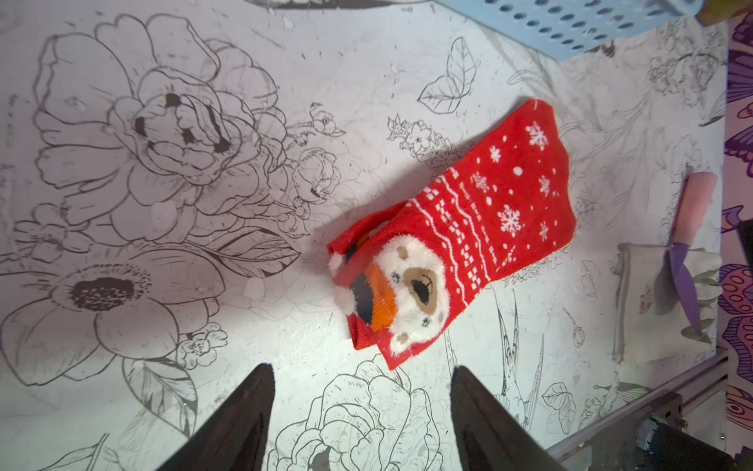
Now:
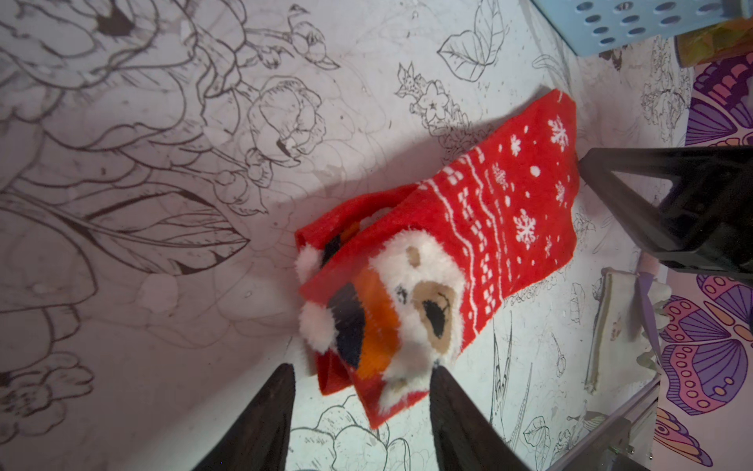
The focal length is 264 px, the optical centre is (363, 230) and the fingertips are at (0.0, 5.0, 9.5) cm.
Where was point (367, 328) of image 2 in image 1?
[375, 299]
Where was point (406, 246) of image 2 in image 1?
[397, 246]
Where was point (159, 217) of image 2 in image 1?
[251, 245]
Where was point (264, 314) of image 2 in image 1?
[314, 298]
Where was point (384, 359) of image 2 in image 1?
[388, 318]
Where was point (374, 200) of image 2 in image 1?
[377, 217]
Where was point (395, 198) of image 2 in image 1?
[391, 214]
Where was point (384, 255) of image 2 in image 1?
[382, 253]
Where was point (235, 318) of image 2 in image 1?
[297, 301]
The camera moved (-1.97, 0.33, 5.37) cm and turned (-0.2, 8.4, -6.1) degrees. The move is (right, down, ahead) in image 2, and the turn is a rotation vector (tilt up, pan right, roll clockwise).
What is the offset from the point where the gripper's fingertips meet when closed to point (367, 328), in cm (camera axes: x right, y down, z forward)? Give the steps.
In image 1: (375, 299)
Lens distortion: small
Without the rotation = (375, 299) rotated by (0.2, -8.4, 6.1) degrees = (329, 297)
Shift in x = 329 - 367 = -38 px
Pixels from centre = 329 - 363 = -34 px
Depth = (focal length · move right - pixels from centre · move ahead) / shift = (264 · (-1.97) - (-34) · 5.37) / (-38) = (-520.08 - (-182.58)) / (-38) = -337.5 / (-38) = 8.9 cm
Right of the camera ≈ 0.1 cm
Down from the camera ≈ 3.1 cm
From the fingertips = (right, down, depth) - fingertips = (0.1, 3.1, 8.9) - (0.0, 5.0, 9.5) = (0.1, -1.9, -0.6) cm
Would the fingertips close on that exact spot? no
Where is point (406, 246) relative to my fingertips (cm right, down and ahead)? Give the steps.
In image 1: (397, 246)
Lens distortion: small
Without the rotation = (397, 246) rotated by (0.2, -8.4, 6.1) degrees = (356, 246)
Shift in x = 356 - 406 = -50 px
Pixels from centre = 356 - 363 = -7 px
Depth = (focal length · move right - pixels from centre · move ahead) / shift = (264 · (-1.97) - (-7) · 5.37) / (-50) = (-520.08 - (-37.59)) / (-50) = -482.49 / (-50) = 9.6 cm
Right of the camera = (x - centre x) · depth / focal length = (406 - 363) · 9.6 / 264 = 1.6 cm
Down from the camera = (y - centre y) · depth / focal length = (246 - 230) · 9.6 / 264 = 0.6 cm
From the fingertips = (right, down, depth) - fingertips = (1.6, 0.6, 9.6) - (0.0, 5.0, 9.5) = (1.6, -4.4, 0.1) cm
Would the fingertips close on that exact spot? no
